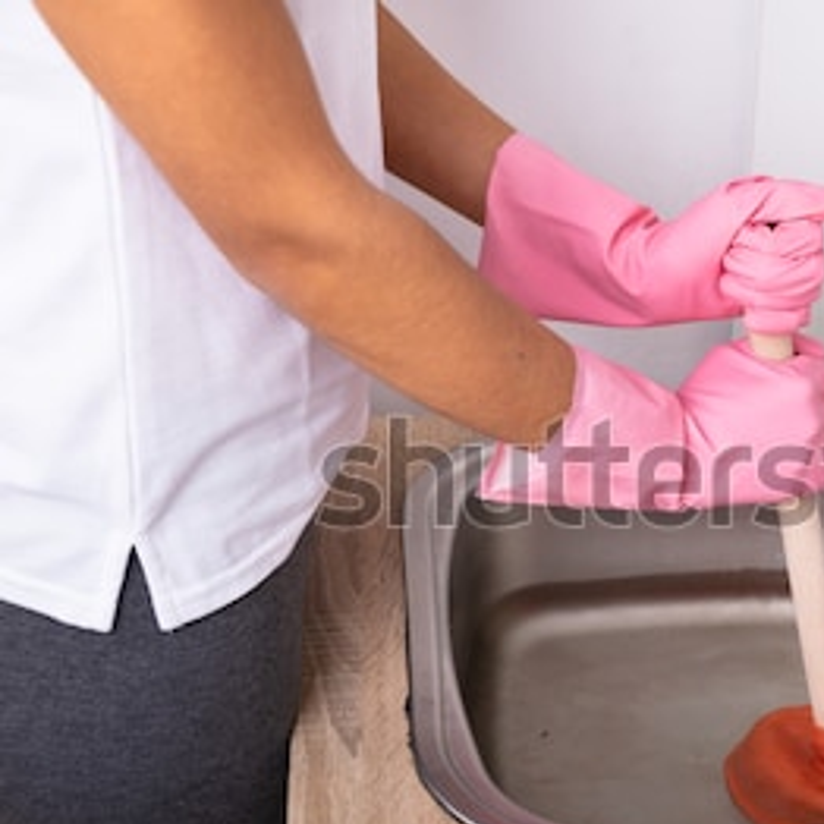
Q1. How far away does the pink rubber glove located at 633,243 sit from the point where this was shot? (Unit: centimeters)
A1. 164 cm

